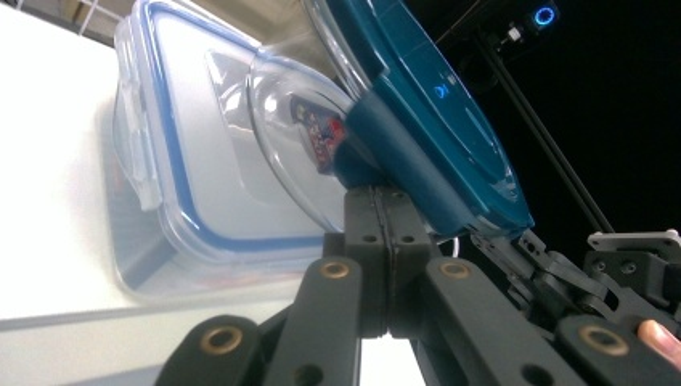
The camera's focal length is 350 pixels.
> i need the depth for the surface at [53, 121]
16 centimetres
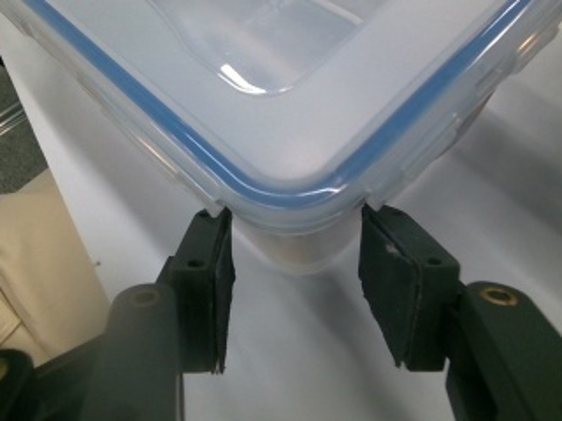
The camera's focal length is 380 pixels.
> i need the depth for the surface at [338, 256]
13 centimetres
